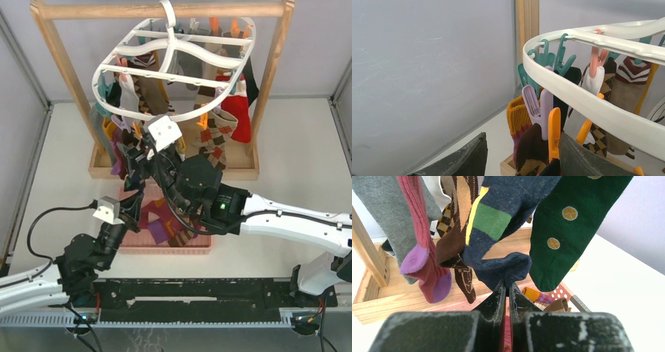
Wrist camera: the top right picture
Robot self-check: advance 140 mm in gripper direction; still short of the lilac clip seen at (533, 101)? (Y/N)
N.

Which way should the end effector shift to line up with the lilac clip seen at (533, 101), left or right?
right

